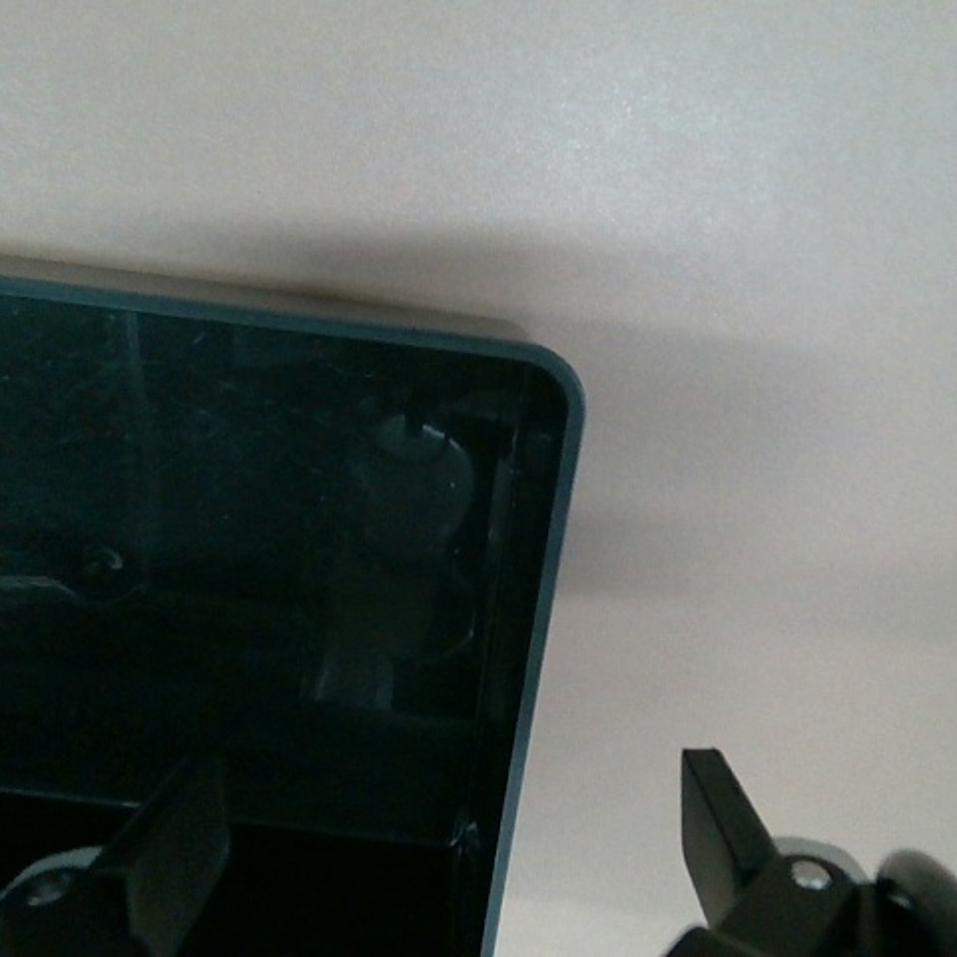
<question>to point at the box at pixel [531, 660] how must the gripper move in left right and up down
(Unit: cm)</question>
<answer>Right: 1.8 centimeters / up: 0.8 centimeters</answer>
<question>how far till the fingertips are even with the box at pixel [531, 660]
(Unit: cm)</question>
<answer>4.1 centimeters</answer>
